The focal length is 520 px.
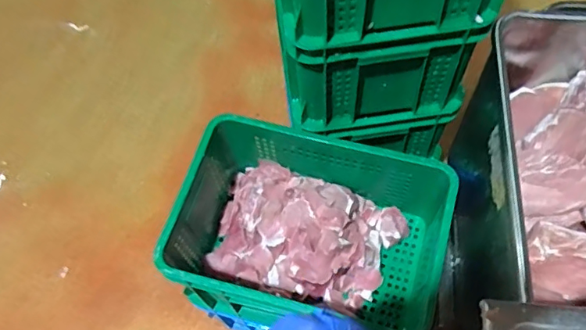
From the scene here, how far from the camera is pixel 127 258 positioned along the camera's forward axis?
5.151 ft

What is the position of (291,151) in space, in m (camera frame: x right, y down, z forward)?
(-0.004, -0.030, 1.184)

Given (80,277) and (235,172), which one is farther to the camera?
(80,277)

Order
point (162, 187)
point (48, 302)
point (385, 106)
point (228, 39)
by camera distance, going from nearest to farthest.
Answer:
point (385, 106), point (48, 302), point (162, 187), point (228, 39)

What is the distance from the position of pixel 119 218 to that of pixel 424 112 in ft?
3.302

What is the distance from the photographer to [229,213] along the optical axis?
1.276 metres

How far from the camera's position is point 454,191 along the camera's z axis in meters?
1.004

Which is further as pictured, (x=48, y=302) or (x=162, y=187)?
(x=162, y=187)

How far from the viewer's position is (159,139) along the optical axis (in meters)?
1.664

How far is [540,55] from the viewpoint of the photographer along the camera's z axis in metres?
1.156

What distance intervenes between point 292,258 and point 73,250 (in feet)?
2.612

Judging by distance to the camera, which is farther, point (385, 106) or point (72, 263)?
point (72, 263)

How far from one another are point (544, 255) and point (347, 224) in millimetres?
417

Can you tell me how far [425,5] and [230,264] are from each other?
2.322 ft

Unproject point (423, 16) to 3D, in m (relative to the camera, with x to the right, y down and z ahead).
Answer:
(0.215, -0.244, 0.863)

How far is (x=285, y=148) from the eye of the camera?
118.1 centimetres

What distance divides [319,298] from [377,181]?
300 mm

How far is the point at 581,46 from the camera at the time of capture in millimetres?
1087

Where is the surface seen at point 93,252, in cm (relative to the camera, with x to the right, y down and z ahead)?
(-60.0, 26.6, 158.4)

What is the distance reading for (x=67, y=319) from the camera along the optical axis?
147.6cm

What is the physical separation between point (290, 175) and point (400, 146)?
266 millimetres

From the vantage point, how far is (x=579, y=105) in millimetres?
1051

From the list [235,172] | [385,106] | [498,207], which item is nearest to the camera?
[498,207]
